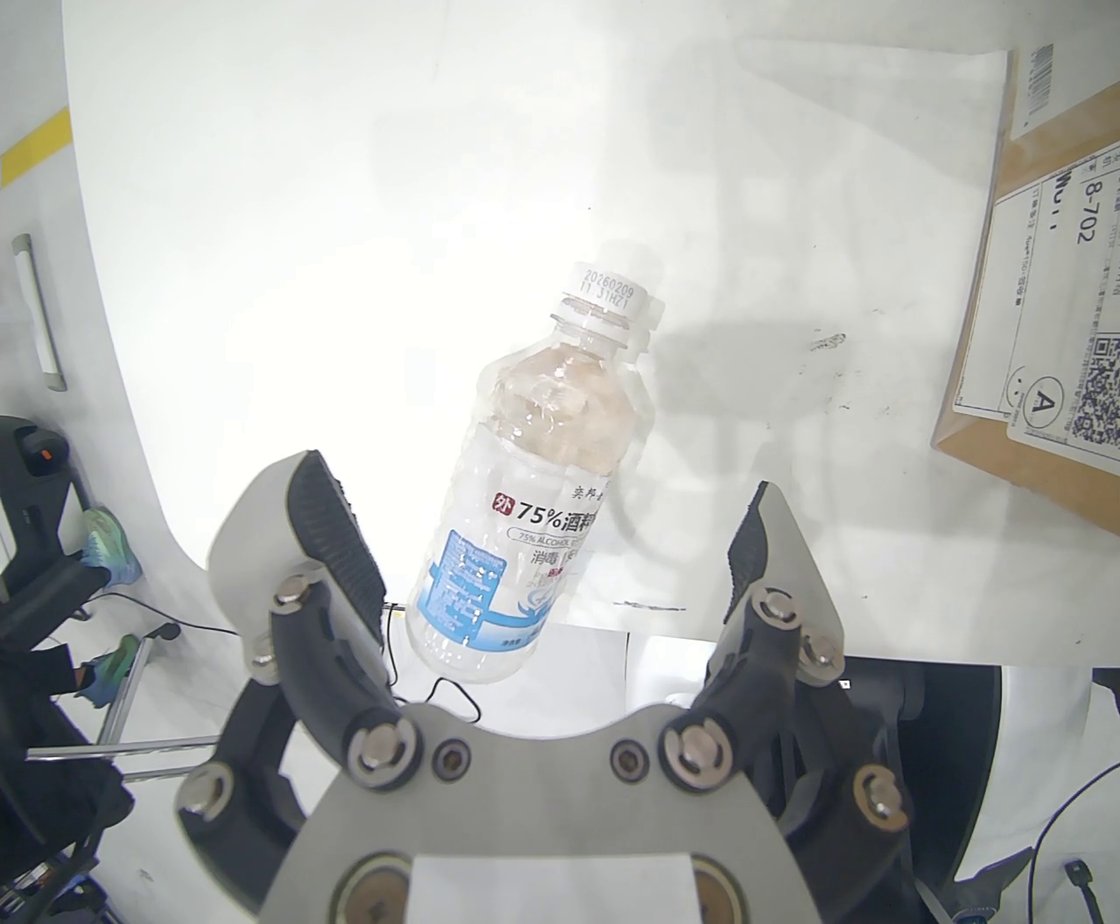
Prompt: How wide does the bottle measure in meters? Format: JSON
Response: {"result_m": 0.056}

Prompt: Width across the white cap @ (600, 303), please. Give it in meters. Format: JSON
Response: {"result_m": 0.027}

Prompt: Would the printed label @ (519, 518) go between two walls 0.1 meters apart? Format: JSON
Response: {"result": true}

Prompt: How long is the bottle physically in meters? Format: JSON
Response: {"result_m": 0.169}

